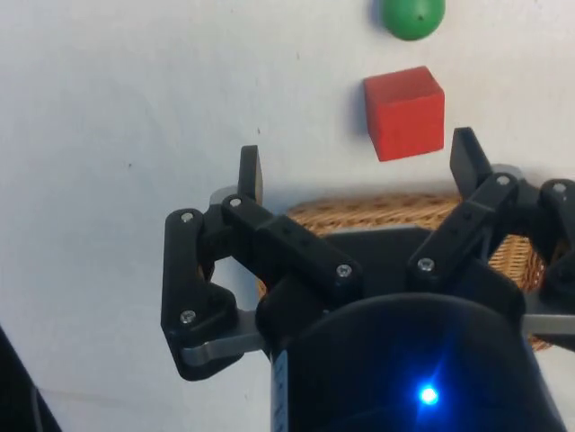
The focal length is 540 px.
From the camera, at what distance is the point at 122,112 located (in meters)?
0.435

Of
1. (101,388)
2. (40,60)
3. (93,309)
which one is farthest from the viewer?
(101,388)

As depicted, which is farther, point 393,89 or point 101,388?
point 101,388

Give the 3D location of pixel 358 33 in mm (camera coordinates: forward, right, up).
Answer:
(411, 51, 143)

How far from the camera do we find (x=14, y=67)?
40.6 cm

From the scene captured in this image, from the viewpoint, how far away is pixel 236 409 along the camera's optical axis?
2.274ft

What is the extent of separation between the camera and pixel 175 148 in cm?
45.8

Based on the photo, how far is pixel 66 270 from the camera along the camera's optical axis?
53.0 cm

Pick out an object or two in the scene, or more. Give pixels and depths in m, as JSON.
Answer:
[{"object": "red cube", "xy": [403, 113], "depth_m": 0.398}, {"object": "green ball", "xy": [411, 16], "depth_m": 0.364}]

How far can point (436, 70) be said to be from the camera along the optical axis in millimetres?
434

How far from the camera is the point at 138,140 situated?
45.1 centimetres

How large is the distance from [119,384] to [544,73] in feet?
1.790

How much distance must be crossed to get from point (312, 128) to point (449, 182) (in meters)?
0.141

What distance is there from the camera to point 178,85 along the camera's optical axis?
424 mm

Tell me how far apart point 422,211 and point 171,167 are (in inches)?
8.43

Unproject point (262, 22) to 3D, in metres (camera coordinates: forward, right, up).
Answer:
(0.400, -0.019, 0.147)

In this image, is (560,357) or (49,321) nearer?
(49,321)

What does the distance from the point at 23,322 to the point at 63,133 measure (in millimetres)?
235
